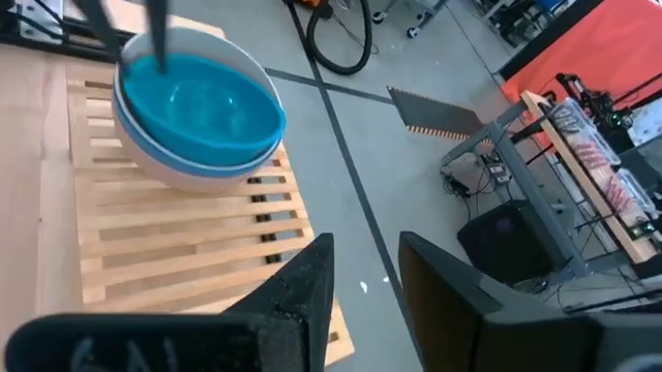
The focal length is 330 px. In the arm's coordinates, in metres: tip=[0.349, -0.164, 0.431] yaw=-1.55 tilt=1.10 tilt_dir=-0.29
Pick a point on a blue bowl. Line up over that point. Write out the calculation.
Blue bowl: at (210, 114)
Going straight down, the gripper lands at: (181, 367)
Gap right in the picture ≈ -0.049 m (measured in the arm's xy plane; from this camera angle, the point appears right of the landing spot)
Gap up in the picture ≈ 0.245 m
Picture right, in the arm's axes = (cos(yaw), sin(yaw)) = (cos(-1.55), sin(-1.55)) = (0.021, -1.000)
Picture up, in the arm's axes = (-sin(yaw), cos(yaw)) = (1.000, 0.021)
Move = gap right * picture right + gap up * picture up = -0.049 * (0.021, -1.000) + 0.245 * (1.000, 0.021) = (0.244, 0.054) m
Goal = tip + move = (0.349, -0.164) + (0.244, 0.054) = (0.593, -0.110) m
Length of the move = sqrt(0.244^2 + 0.054^2) = 0.250 m
Lined up to begin with (within 0.02 m)? 0.250 >= 0.02, so no
